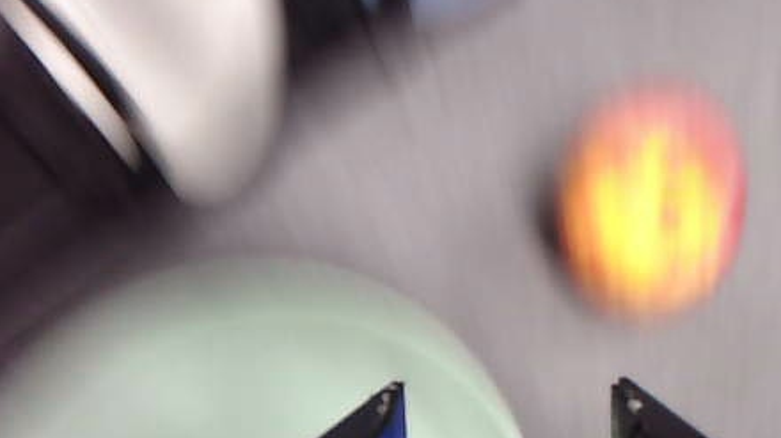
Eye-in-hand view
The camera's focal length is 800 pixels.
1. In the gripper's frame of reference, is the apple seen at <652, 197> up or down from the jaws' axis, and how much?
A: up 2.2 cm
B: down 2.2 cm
B
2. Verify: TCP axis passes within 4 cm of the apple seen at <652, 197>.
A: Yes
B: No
B
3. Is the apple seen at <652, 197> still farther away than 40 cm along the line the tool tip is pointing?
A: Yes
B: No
B
